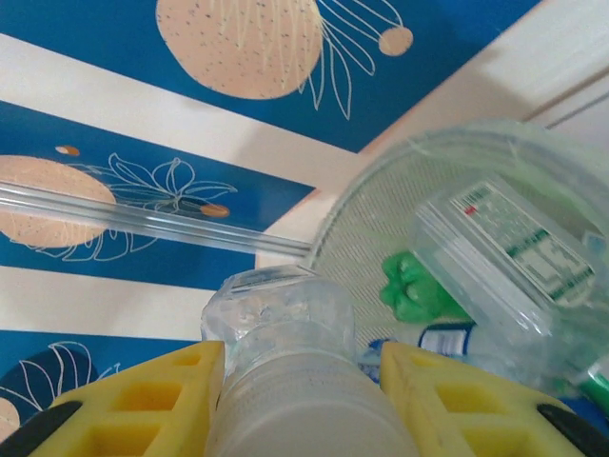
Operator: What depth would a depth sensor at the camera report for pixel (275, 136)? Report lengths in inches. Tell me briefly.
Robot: Estimated at 21 inches.
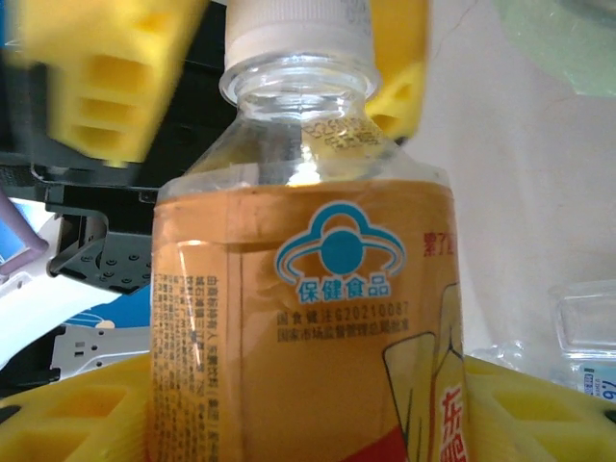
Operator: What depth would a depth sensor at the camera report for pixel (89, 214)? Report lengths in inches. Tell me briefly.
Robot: Estimated at 8 inches.
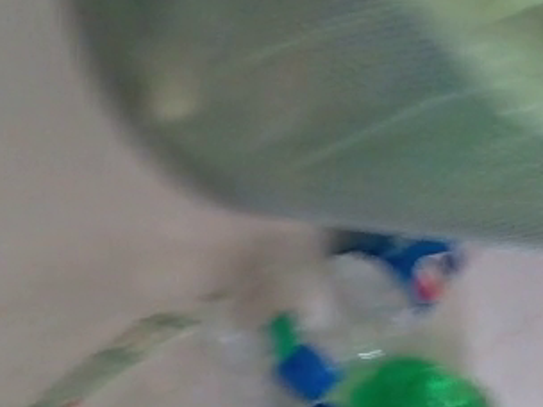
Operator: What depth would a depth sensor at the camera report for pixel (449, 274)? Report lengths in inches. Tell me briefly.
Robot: Estimated at 15 inches.
